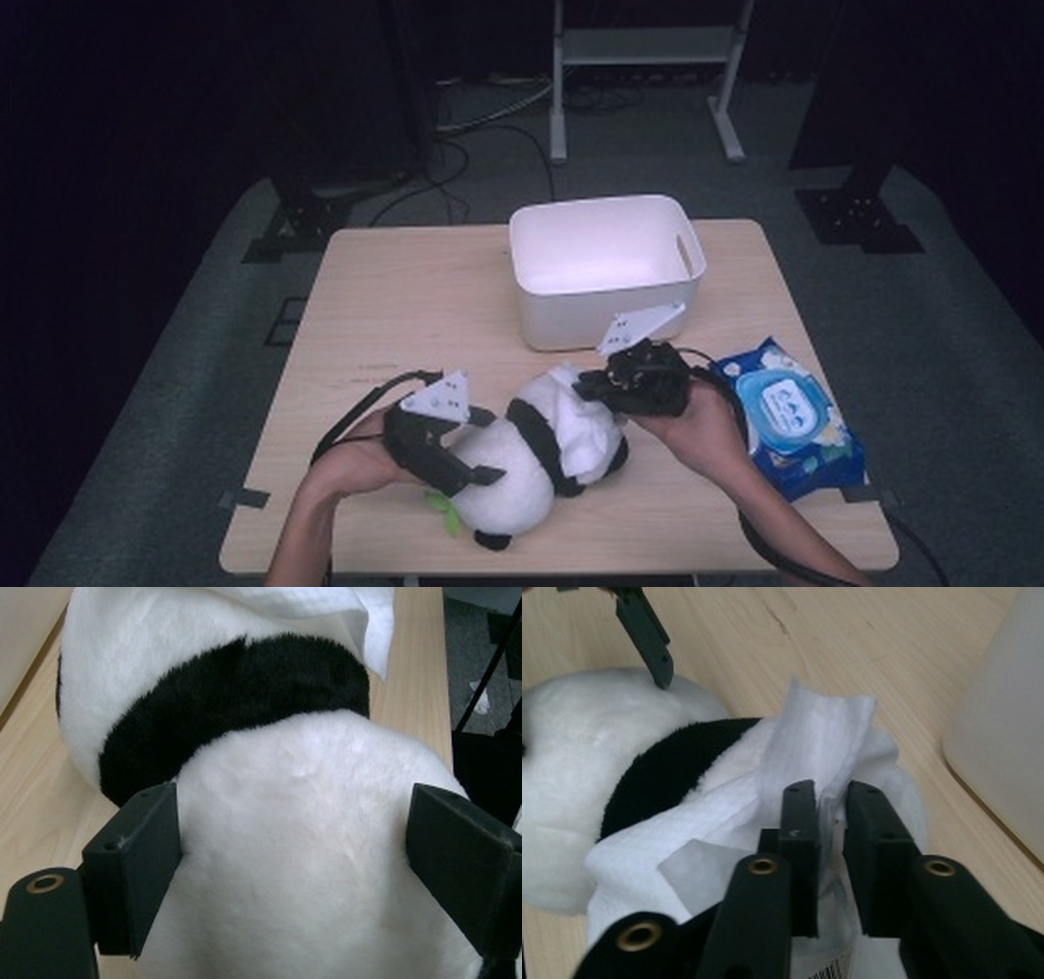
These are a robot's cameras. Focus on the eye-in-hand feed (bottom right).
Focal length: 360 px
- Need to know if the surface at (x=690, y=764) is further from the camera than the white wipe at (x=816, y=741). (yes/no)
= Yes
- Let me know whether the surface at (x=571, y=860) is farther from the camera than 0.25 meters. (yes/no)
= No
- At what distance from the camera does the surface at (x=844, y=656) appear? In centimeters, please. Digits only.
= 33.0
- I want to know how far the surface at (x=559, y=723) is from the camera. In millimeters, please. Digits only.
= 154
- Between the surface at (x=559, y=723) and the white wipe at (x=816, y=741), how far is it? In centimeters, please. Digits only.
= 11.5
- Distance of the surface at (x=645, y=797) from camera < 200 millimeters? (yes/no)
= Yes
